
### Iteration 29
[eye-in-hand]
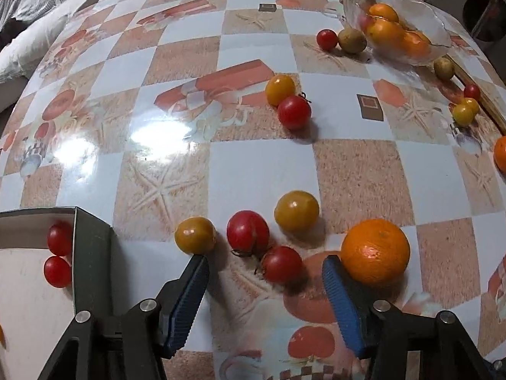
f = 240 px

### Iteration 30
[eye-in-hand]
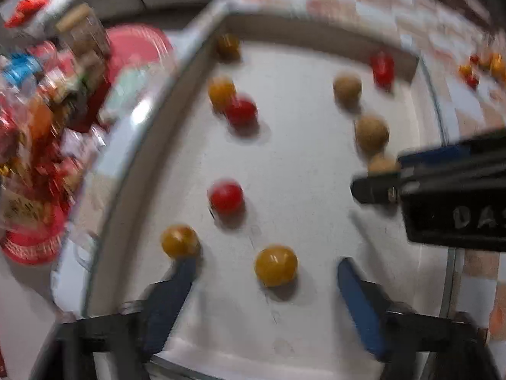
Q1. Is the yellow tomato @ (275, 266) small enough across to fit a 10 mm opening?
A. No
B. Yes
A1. A

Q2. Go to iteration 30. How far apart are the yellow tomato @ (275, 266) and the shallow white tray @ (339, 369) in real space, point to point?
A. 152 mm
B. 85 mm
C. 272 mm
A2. B

